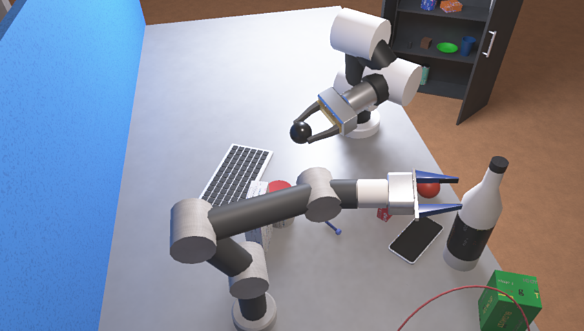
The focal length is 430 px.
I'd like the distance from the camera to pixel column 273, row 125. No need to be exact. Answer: 1359 mm.
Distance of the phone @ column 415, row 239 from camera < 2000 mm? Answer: Yes.
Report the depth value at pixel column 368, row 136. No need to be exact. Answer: 1299 mm.
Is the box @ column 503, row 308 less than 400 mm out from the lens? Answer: No.
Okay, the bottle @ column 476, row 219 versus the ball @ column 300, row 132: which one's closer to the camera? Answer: The bottle.
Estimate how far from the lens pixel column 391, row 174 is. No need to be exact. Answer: 762 mm.
